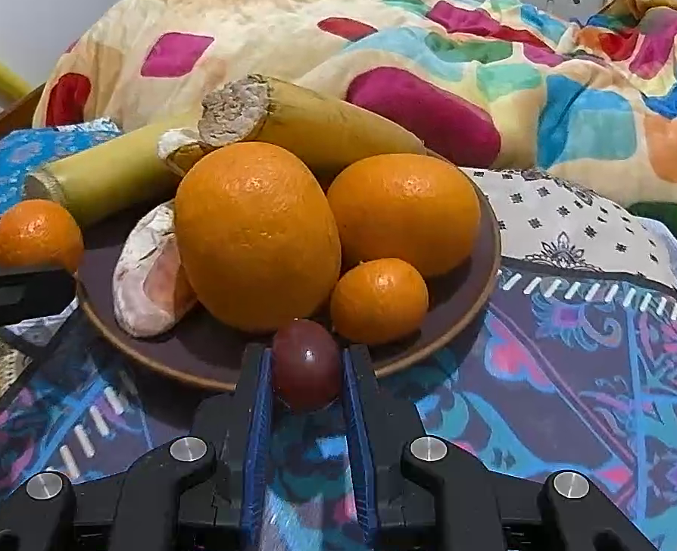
Does the gap between the lens and pixel (312, 97) exceed 360 mm?
[A] Yes [B] No
Answer: [B] No
Work out how far pixel (398, 194) is from pixel (113, 546).
[A] 314 mm [B] 143 mm [C] 689 mm
Answer: [B] 143 mm
Which one is farther, camera-wise: pixel (102, 48) or pixel (676, 126)?
[A] pixel (102, 48) [B] pixel (676, 126)
Answer: [A] pixel (102, 48)
